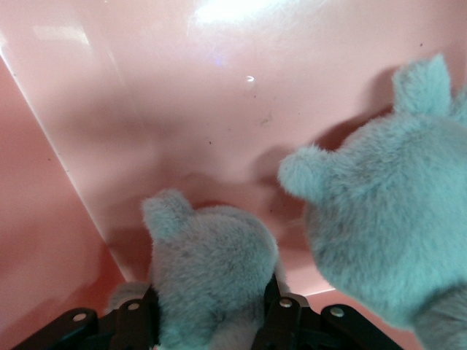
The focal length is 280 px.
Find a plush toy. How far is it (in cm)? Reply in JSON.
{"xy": [214, 262], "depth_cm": 12.1}
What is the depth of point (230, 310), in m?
0.11
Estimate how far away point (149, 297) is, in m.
0.12
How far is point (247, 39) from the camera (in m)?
0.13
